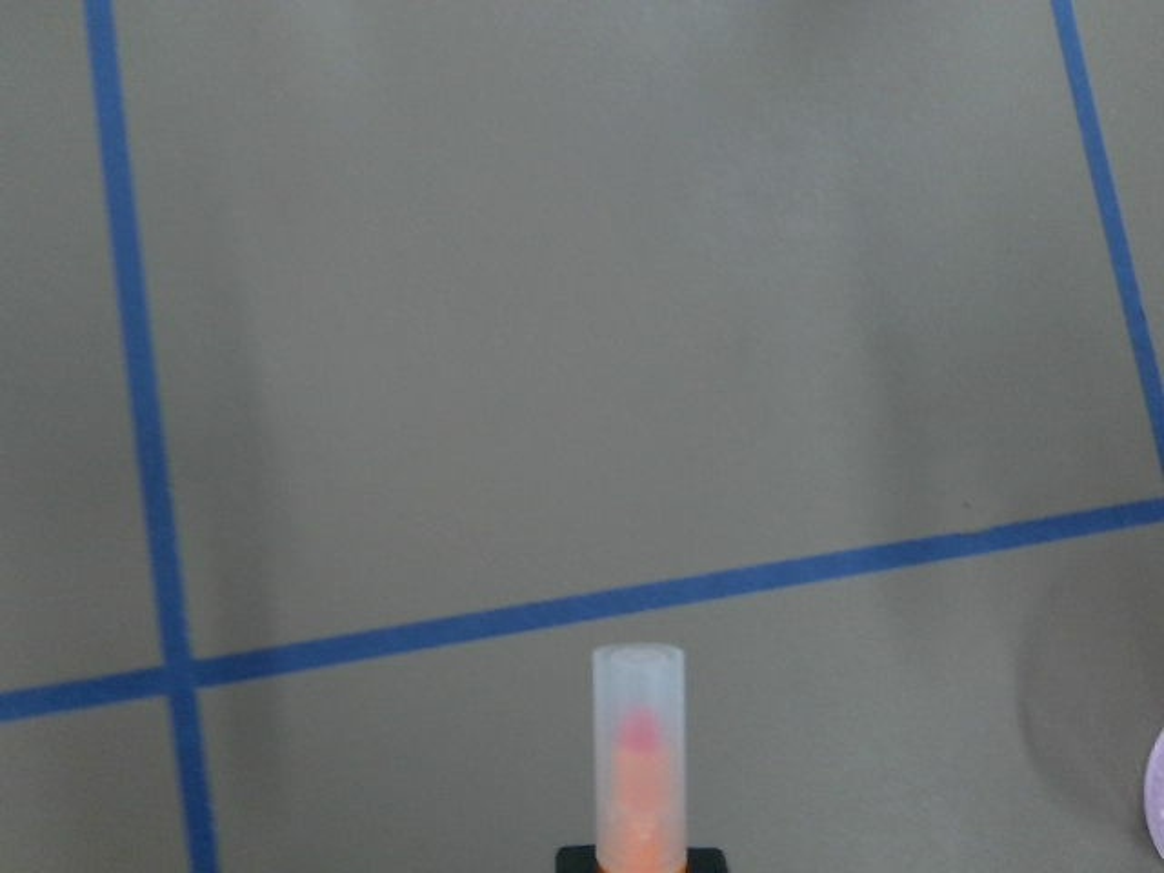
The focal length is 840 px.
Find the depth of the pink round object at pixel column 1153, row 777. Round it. Close to 34 cm.
